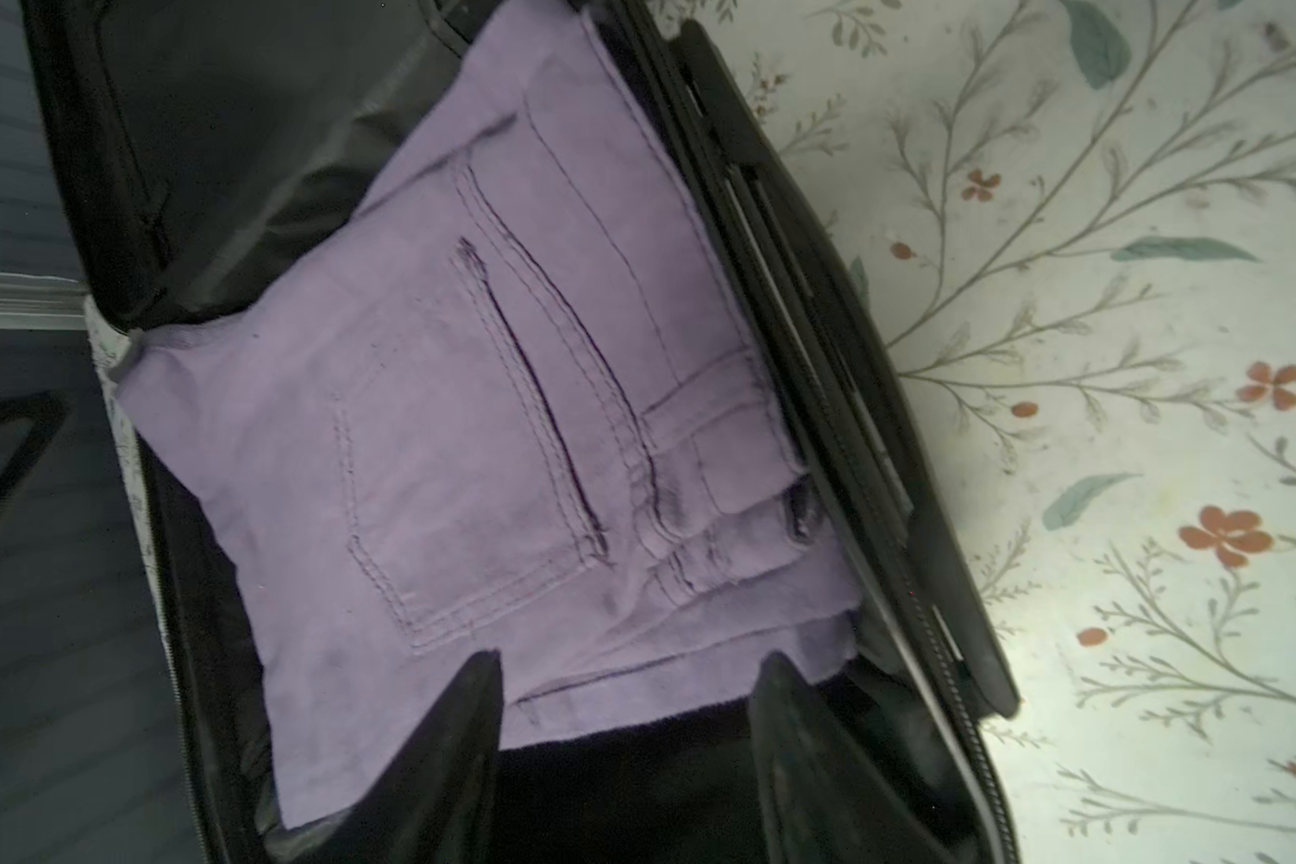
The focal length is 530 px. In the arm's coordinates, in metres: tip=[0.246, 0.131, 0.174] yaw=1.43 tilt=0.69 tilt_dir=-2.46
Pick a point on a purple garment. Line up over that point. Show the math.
Purple garment: at (475, 443)
Where the gripper would land: (748, 560)
Offset right in the image ≈ -0.116 m
Offset up in the image ≈ 0.025 m
Image right, in the arm's axes = (cos(yaw), sin(yaw)) = (cos(1.43), sin(1.43)) = (0.140, 0.990)
Image up, in the arm's axes = (-sin(yaw), cos(yaw)) = (-0.990, 0.140)
Move = offset right × image right + offset up × image up = -0.116 × (0.140, 0.990) + 0.025 × (-0.990, 0.140) = (-0.041, -0.111) m
New position = tip + move = (0.246, 0.131) + (-0.041, -0.111) = (0.205, 0.020) m
Length of the move = √((-0.041)² + (-0.111)²) = 0.118 m
Lined up already (within 0.02 m)? 0.118 ≥ 0.02, so no
